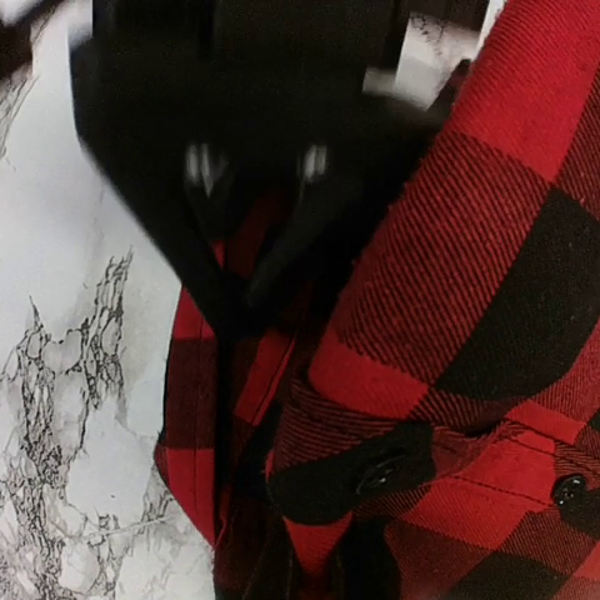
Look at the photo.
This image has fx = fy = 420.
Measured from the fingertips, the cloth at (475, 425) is 46 mm away.
